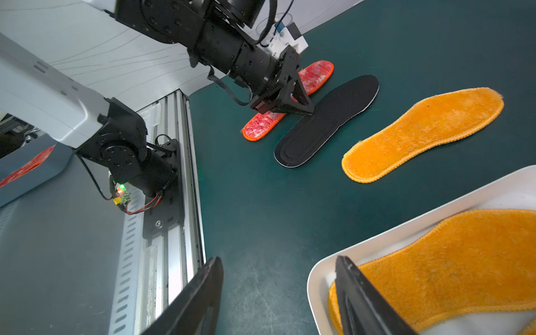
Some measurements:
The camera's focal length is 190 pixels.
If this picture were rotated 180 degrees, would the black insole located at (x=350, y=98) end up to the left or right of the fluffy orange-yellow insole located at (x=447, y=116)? Right.
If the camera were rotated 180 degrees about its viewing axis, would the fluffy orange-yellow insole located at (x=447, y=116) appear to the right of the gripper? No.
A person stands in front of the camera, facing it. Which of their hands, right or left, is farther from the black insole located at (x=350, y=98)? Right.
